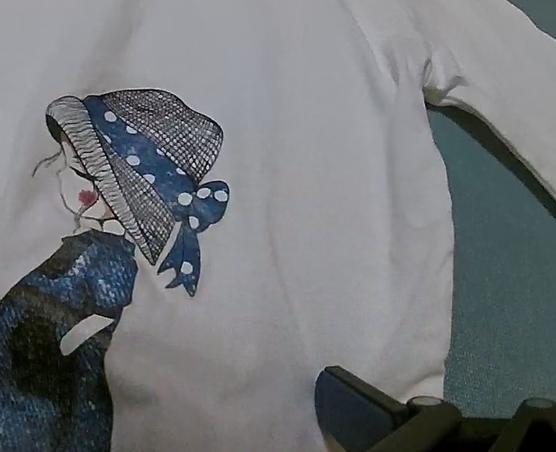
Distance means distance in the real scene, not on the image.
- the spot at (x=332, y=202) ↔ the spot at (x=249, y=339) distance: 5.0 centimetres
- the spot at (x=87, y=380) compared to the spot at (x=119, y=211), nearer: The spot at (x=87, y=380)
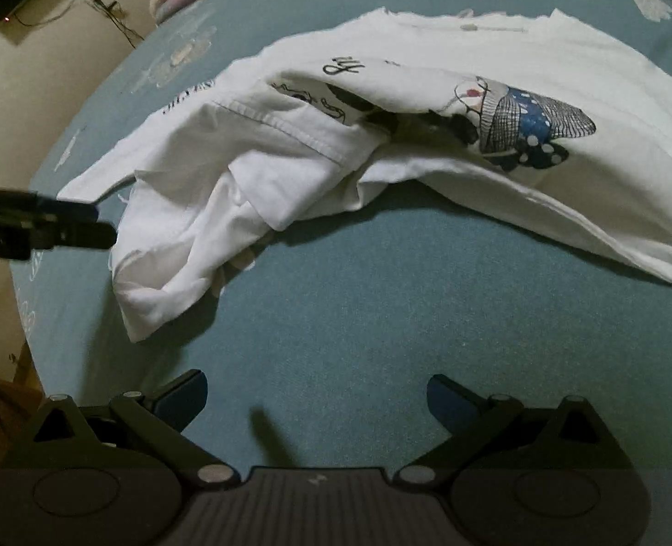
- the spot at (x=338, y=26) ↔ the spot at (x=30, y=269) distance: 65.7 centimetres
- the spot at (x=198, y=215) compared to the spot at (x=338, y=26), nearer: The spot at (x=198, y=215)
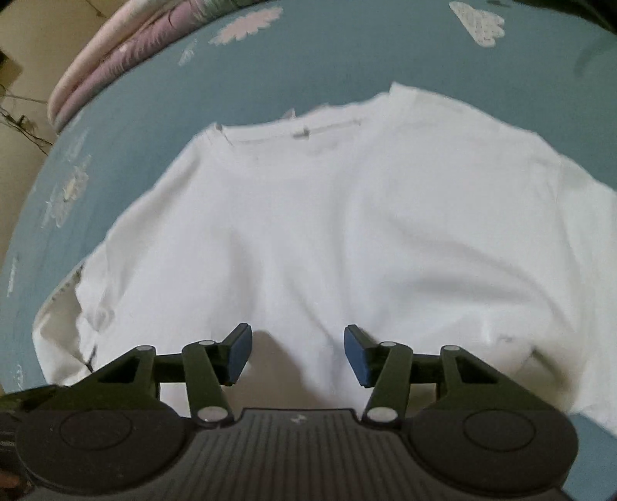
- the spot at (x=458, y=470) ↔ the spot at (x=359, y=291) distance: 12.6 centimetres
- the spot at (x=123, y=363) compared to the spot at (x=466, y=114), nearer: The spot at (x=123, y=363)
